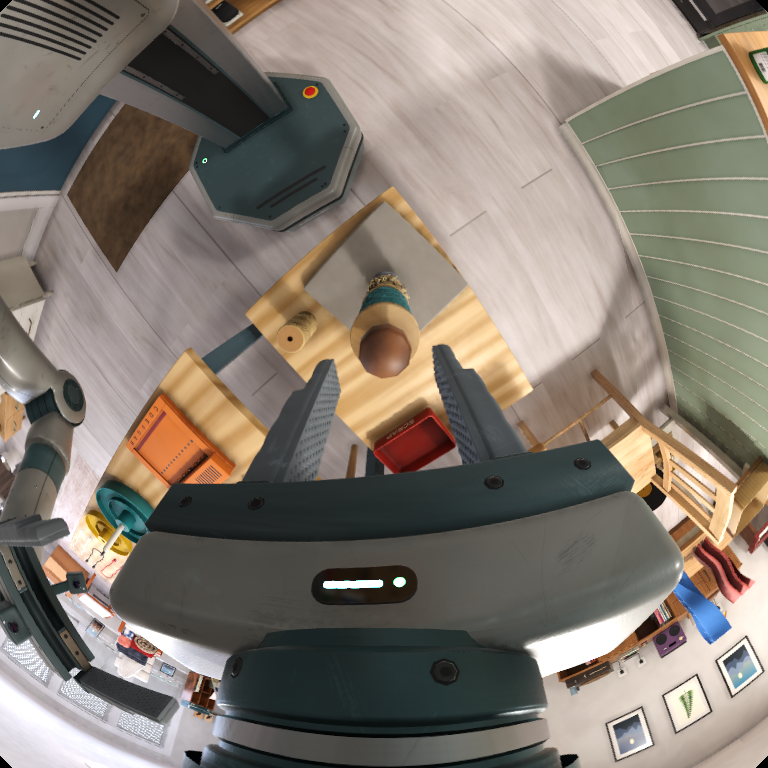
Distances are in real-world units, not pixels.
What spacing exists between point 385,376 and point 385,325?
0.04 m

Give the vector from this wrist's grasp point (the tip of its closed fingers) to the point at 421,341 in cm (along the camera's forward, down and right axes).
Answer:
(51.4, -8.6, 8.4)

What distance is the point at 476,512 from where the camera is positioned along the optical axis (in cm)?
6.2

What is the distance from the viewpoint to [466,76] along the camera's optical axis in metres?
0.82

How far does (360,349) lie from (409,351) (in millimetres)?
35

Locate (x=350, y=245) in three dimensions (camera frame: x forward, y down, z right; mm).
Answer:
(608, -280, -68)

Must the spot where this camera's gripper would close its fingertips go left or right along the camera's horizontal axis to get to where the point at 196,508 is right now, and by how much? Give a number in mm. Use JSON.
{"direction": "left", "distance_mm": 51}

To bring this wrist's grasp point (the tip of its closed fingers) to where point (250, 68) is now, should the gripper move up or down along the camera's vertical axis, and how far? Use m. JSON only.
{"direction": "up", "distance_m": 0.702}

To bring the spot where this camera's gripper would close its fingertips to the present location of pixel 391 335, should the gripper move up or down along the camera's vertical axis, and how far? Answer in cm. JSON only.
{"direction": "up", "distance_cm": 2.4}

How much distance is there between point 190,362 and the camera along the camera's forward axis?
0.48m

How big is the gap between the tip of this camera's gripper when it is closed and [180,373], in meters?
0.45

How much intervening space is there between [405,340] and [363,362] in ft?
0.11

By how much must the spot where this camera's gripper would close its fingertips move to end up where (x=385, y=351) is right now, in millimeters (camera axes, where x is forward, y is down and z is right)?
(18, -13, 0)

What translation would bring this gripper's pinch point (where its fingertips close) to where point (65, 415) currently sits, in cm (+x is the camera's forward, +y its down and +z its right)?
(12.3, 6.0, -50.7)

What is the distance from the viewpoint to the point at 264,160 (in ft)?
2.55

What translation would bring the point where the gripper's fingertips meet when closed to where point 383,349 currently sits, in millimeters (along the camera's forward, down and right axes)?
(17, -14, -1)

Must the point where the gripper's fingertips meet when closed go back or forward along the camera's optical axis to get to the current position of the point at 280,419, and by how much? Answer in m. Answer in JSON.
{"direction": "back", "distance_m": 0.071}

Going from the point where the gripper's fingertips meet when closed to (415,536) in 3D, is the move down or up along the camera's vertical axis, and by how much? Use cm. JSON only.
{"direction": "down", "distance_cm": 4.1}

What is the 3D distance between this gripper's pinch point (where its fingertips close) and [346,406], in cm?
59.4

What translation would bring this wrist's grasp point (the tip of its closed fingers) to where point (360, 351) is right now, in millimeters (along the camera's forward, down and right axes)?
(24, -14, -18)
